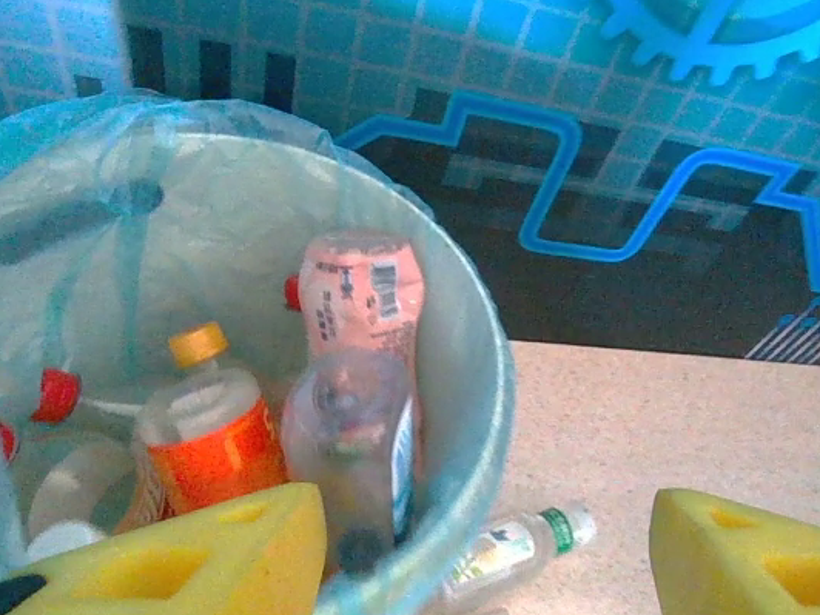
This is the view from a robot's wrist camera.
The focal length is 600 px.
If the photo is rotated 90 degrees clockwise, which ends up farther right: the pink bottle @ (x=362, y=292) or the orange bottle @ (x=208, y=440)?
The pink bottle.

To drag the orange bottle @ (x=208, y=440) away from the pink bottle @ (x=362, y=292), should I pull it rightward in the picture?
No.

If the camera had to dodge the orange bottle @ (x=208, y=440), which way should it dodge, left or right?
Right.

